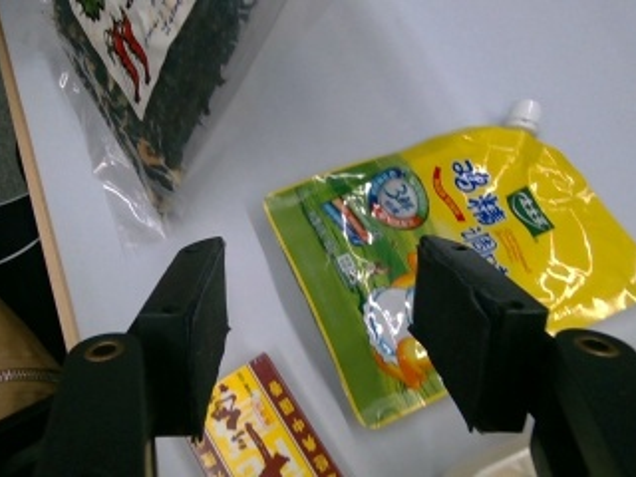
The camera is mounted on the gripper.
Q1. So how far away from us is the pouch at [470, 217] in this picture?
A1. 28.1 cm

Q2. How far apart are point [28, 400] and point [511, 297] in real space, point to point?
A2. 30.2 cm

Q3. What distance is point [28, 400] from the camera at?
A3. 26.2 cm

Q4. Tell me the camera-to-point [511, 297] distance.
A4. 7.7 cm

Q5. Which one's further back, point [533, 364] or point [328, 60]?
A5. point [328, 60]

